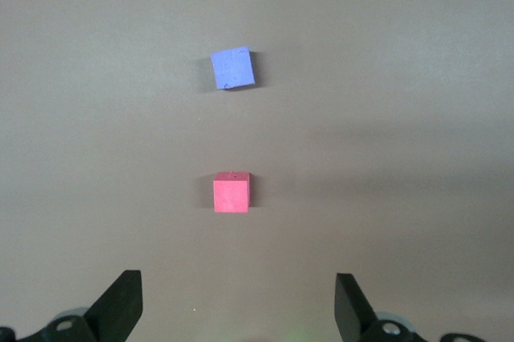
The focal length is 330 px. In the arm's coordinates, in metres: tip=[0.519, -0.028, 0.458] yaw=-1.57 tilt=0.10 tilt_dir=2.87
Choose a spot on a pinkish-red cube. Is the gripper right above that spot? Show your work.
Pinkish-red cube: pixel (231, 192)
Spot straight below the gripper: (260, 155)
Offset right in the image ≈ -0.050 m
Offset up in the image ≈ -0.056 m
Image right, in the arm's axes = (cos(yaw), sin(yaw)) = (cos(-1.57), sin(-1.57)) = (0.001, -1.000)
Image up, in the arm's axes = (-sin(yaw), cos(yaw)) = (1.000, 0.001)
Move = offset right × image right + offset up × image up = -0.050 × (0.001, -1.000) + (-0.056) × (1.000, 0.001) = (-0.056, 0.050) m
New position = tip + move = (0.519, -0.028) + (-0.056, 0.050) = (0.463, 0.022) m
Distance to move = √((-0.056)² + 0.050²) = 0.075 m
Lined up (within 0.02 m)? 0.075 ≥ 0.02, so no
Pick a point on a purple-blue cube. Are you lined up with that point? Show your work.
Purple-blue cube: pixel (232, 69)
Spot straight below the gripper: (260, 155)
Offset right in the image ≈ -0.040 m
Offset up in the image ≈ 0.152 m
Image right, in the arm's axes = (cos(yaw), sin(yaw)) = (cos(-1.57), sin(-1.57)) = (0.001, -1.000)
Image up, in the arm's axes = (-sin(yaw), cos(yaw)) = (1.000, 0.001)
Move = offset right × image right + offset up × image up = -0.040 × (0.001, -1.000) + 0.152 × (1.000, 0.001) = (0.152, 0.040) m
New position = tip + move = (0.519, -0.028) + (0.152, 0.040) = (0.671, 0.012) m
Distance to move = √(0.152² + 0.040²) = 0.157 m
Lined up (within 0.02 m)? 0.157 ≥ 0.02, so no
